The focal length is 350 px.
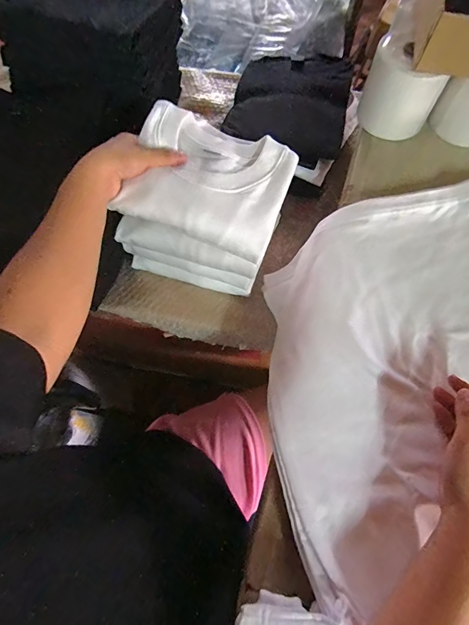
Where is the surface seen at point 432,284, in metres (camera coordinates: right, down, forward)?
(0.259, -0.036, 0.463)

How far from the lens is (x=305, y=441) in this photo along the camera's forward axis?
1.244 ft

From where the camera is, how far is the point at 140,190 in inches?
17.13

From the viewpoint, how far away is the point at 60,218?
14.67 inches

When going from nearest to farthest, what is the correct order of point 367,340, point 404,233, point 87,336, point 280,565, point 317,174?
point 280,565 → point 367,340 → point 404,233 → point 317,174 → point 87,336

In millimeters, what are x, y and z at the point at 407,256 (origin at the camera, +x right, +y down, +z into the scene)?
(230, -74, 473)

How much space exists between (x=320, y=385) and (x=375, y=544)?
15.9cm

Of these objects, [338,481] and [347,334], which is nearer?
[338,481]

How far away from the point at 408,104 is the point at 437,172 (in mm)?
111

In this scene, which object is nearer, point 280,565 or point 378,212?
point 280,565

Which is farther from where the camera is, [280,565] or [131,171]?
[131,171]

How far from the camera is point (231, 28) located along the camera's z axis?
3.459 ft

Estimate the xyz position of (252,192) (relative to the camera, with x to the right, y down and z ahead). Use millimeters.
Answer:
(24, -157, 465)

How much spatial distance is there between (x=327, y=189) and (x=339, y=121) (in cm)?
11.0

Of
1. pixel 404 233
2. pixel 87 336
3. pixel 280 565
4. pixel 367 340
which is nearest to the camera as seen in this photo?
pixel 280 565

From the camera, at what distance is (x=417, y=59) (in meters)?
0.464

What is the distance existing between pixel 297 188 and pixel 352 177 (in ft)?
0.405

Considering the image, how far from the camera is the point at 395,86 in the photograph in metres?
0.497

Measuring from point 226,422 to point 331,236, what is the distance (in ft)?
1.135

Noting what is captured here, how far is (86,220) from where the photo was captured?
0.391 m

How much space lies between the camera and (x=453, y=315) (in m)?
0.447

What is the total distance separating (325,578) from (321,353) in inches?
8.54

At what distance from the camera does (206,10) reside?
42.41 inches
